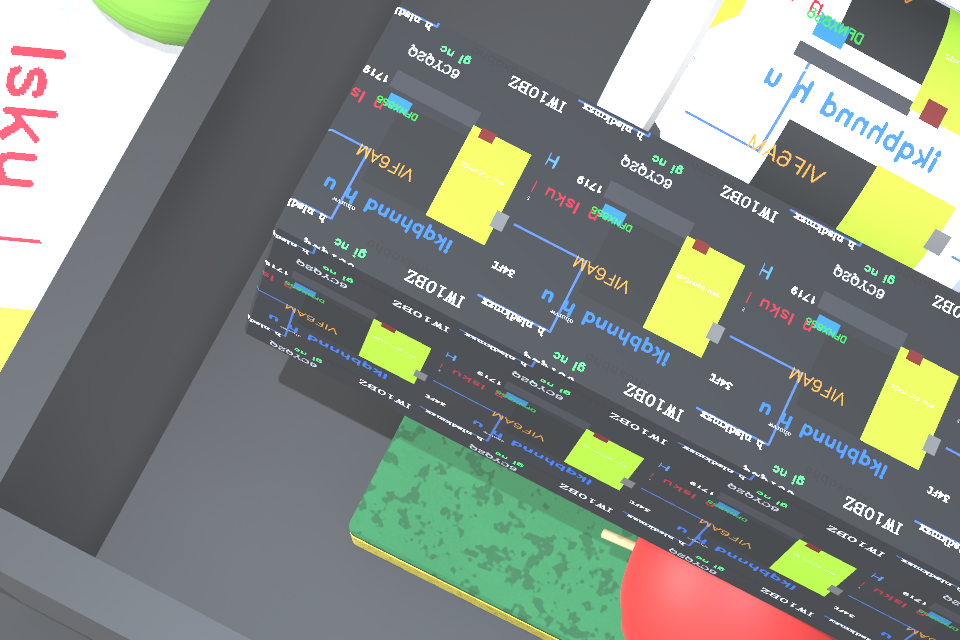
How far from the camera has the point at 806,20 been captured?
0.74m

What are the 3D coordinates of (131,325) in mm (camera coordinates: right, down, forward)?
(-88, 1, 710)

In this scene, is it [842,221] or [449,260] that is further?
[842,221]

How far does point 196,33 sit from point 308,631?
21.2 centimetres

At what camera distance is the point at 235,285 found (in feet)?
2.70

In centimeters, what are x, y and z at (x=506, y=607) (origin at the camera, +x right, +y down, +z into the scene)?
(0.7, 8.1, 79.1)

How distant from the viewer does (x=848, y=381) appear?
63.6 cm

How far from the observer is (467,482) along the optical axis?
0.80 m

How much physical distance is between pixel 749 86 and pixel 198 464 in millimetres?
205

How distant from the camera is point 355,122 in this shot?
25.03 inches

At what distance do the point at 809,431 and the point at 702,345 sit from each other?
0.03m

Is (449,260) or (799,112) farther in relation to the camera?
(799,112)

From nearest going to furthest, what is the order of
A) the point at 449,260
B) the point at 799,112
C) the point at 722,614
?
the point at 449,260, the point at 722,614, the point at 799,112

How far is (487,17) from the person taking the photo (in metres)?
0.85

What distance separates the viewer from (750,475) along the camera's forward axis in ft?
2.05

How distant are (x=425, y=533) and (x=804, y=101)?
16.6 centimetres

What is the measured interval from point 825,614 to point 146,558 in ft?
0.76

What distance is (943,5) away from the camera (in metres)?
0.76

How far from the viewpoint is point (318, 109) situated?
0.81m

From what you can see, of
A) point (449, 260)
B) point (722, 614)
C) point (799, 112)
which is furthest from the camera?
point (799, 112)

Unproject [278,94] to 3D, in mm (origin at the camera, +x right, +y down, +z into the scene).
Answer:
(-54, -60, 745)

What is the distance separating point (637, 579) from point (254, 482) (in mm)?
158
